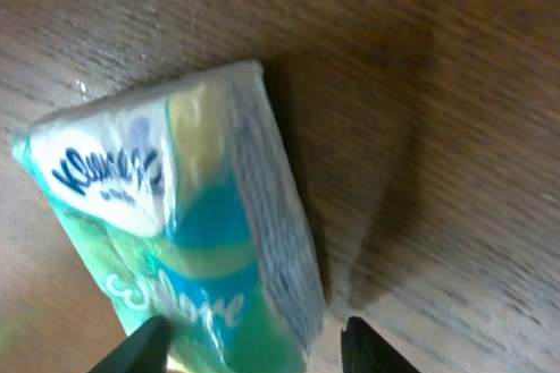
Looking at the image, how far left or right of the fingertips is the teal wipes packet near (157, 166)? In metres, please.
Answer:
Left 0.016 m
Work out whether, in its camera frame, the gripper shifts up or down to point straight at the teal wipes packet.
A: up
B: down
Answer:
A: up
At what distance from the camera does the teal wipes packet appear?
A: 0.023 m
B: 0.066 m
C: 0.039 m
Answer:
B: 0.066 m
